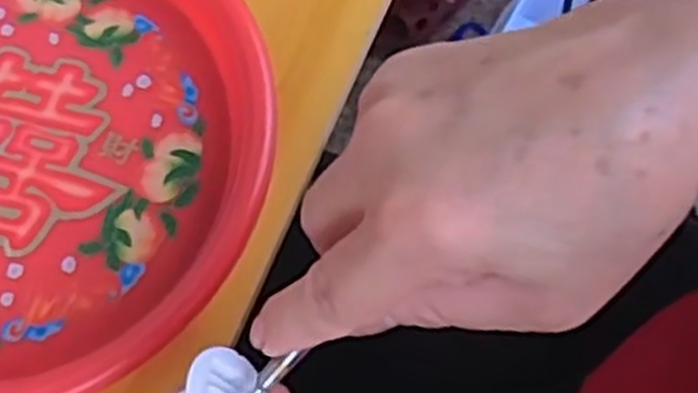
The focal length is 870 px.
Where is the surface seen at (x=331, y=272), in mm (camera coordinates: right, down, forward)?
(-6, 20, 233)

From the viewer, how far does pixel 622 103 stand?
0.701ft

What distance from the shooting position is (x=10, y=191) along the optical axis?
35.9cm

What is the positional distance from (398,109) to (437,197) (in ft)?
0.095

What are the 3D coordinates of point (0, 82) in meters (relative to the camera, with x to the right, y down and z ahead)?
(-0.159, -0.052, 0.376)

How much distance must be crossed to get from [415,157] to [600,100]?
44 mm

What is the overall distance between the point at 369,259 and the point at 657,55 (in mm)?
84

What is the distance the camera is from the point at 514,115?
215 millimetres

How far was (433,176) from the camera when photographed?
210 millimetres

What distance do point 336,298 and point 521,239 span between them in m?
0.051

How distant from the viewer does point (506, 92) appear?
220 mm

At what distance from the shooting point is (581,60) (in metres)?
0.222

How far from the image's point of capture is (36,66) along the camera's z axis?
38.1 centimetres

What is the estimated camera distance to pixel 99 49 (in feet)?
1.266

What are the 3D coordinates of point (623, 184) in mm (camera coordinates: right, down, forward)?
(60, -3, 211)

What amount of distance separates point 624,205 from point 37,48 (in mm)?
276

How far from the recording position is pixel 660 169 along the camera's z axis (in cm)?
21.3

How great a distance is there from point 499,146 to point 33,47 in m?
0.256
